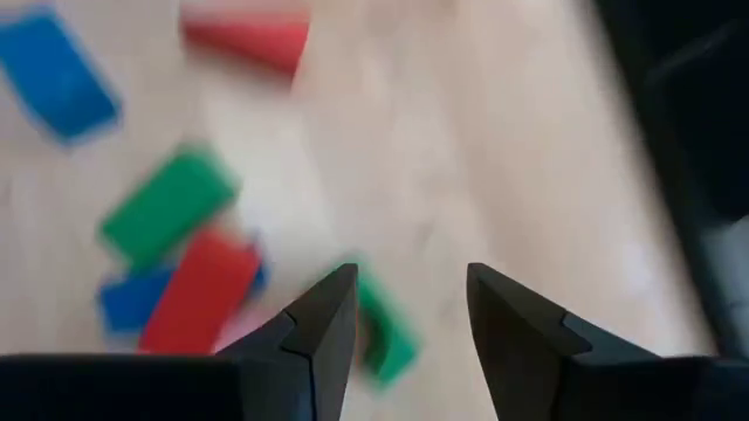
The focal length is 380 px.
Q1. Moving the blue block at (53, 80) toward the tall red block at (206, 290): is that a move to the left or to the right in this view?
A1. Right.

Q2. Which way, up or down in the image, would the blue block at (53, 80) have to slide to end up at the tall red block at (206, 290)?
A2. Down.

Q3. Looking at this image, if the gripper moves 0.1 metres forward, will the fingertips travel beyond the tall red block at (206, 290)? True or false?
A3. True.

